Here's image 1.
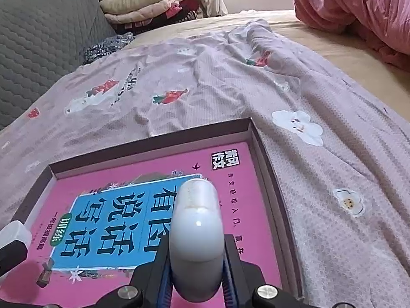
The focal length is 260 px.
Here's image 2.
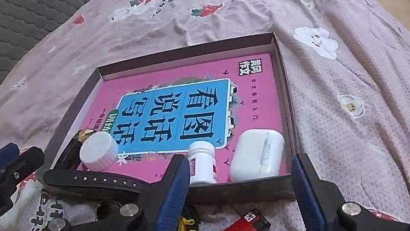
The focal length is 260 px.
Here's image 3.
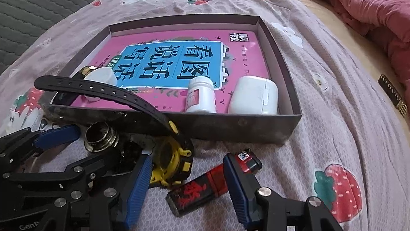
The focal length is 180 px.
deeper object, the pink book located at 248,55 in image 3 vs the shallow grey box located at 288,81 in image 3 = pink book
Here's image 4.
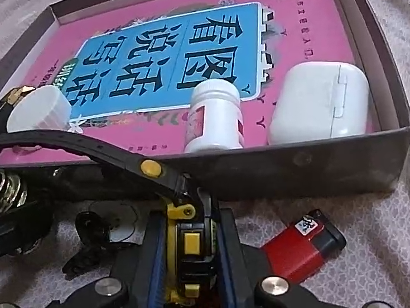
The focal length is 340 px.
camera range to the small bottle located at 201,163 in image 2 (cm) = 21.3
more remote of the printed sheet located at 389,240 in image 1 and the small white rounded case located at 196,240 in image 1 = printed sheet
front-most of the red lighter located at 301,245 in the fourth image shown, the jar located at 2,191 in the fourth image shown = red lighter
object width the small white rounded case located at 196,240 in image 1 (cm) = 2.1
